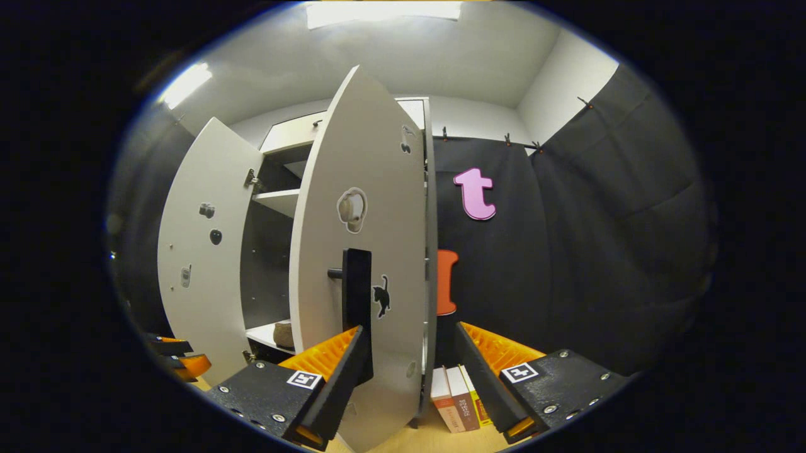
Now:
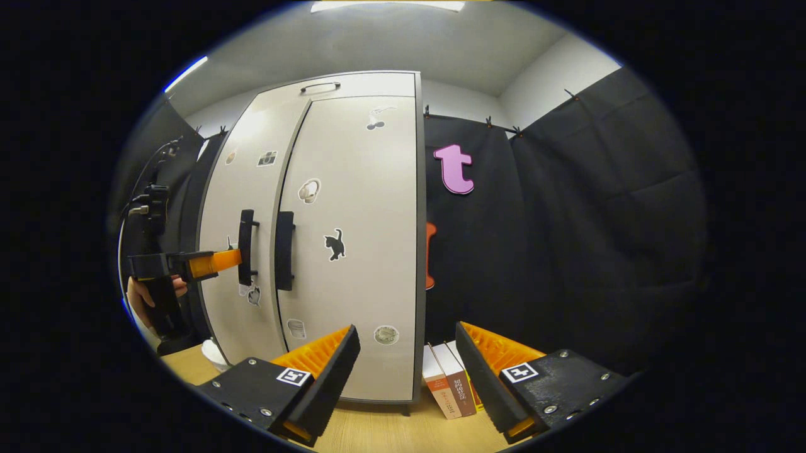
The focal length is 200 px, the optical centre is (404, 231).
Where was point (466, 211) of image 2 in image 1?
[488, 237]
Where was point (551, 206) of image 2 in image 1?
[574, 227]
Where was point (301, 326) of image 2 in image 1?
hidden
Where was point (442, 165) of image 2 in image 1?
[462, 191]
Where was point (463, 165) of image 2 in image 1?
[484, 189]
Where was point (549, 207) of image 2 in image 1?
[572, 229]
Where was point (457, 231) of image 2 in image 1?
[479, 258]
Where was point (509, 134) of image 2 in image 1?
[528, 151]
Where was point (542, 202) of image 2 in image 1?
[565, 223]
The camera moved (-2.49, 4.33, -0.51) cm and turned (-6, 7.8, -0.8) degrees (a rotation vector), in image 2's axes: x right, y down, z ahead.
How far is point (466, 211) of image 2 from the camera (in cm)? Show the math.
In image 1: (488, 237)
Lens distortion: small
With the camera's turn undone = (488, 237) rotated by (6, -7.8, 0.8) degrees = (458, 217)
Parallax in x = 458 - 466 = -8 px, too small to triangulate
Depth by eye: about 78.3 cm
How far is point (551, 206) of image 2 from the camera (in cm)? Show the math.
In image 1: (574, 227)
Lens distortion: too large to triangulate
Depth by eye: about 65.1 cm
